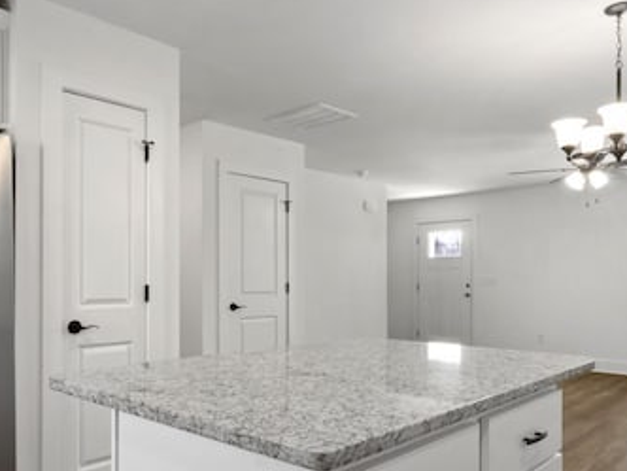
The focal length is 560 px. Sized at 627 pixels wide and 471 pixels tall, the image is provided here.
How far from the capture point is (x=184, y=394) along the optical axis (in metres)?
1.18

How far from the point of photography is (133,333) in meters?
2.87

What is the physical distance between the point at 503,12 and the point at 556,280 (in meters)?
5.38

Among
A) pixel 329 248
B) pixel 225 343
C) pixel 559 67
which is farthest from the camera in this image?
pixel 329 248

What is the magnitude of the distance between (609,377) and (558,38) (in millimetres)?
4860

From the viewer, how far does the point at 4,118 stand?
2501 mm

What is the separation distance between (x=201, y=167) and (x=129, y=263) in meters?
1.91

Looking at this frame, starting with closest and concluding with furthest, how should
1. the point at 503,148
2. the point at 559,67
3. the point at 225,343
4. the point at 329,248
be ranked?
1. the point at 559,67
2. the point at 225,343
3. the point at 503,148
4. the point at 329,248

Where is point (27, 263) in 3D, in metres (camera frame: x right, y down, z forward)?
(-1.30, 0.13, 2.48)

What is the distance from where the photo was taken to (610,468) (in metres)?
3.40

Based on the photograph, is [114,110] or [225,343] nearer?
[114,110]

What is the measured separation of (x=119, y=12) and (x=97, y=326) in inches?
61.0

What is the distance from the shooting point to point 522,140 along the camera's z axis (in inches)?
208

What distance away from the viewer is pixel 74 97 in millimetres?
2735

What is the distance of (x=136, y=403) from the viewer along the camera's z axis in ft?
3.62

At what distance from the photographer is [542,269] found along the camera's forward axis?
24.6 ft

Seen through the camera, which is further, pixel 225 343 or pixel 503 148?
pixel 503 148

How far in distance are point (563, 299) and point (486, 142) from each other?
3.06 metres

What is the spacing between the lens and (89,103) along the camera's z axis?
2789 mm

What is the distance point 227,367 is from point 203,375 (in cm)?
14

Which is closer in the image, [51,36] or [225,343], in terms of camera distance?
[51,36]

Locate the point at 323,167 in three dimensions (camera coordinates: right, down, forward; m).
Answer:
(0.11, -0.77, 6.54)

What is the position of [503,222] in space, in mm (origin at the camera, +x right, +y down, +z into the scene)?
(2627, -161, 7896)
